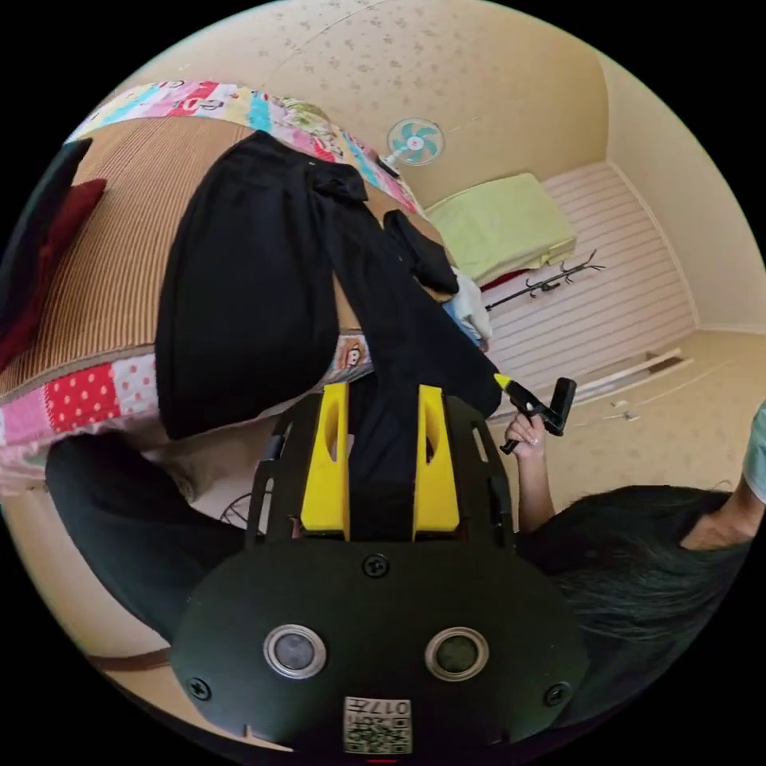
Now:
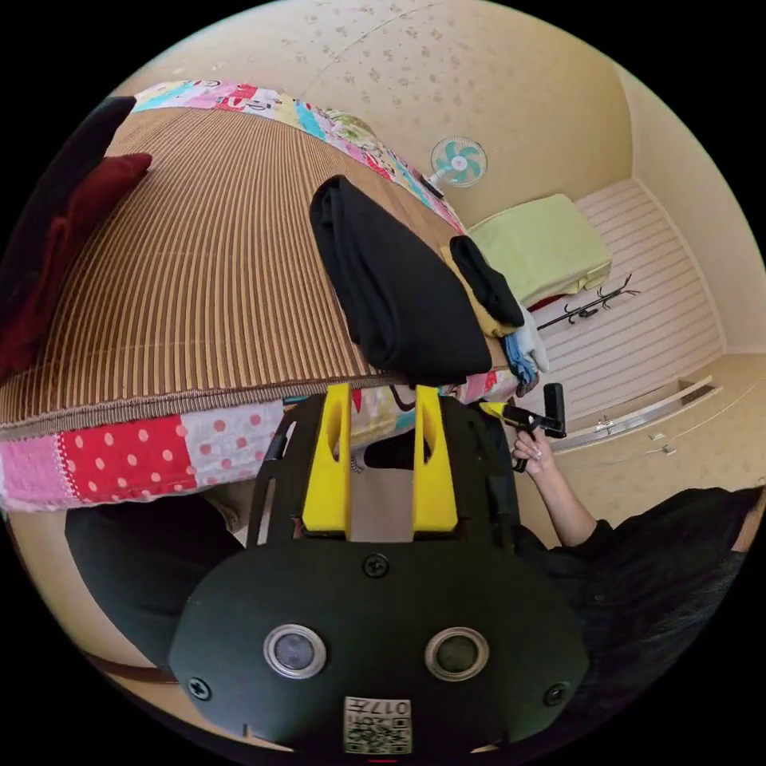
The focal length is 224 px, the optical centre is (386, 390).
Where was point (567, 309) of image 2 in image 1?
[528, 283]
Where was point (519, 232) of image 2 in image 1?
[479, 209]
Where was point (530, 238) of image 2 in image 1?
[490, 215]
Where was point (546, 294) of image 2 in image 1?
[507, 269]
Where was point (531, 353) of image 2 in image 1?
[468, 319]
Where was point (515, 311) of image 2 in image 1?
[448, 279]
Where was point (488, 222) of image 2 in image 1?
[450, 200]
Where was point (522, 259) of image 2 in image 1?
[482, 236]
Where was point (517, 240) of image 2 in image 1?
[477, 217]
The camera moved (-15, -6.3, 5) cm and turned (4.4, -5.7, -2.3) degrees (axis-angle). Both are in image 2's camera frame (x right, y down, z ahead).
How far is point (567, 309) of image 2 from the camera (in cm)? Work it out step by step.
Same point in image 1: (528, 283)
Lens distortion: too large to triangulate
Depth by eye ≈ 182.9 cm
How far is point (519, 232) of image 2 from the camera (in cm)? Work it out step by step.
Same point in image 1: (479, 209)
Lens distortion: too large to triangulate
Depth by eye ≈ 169.1 cm
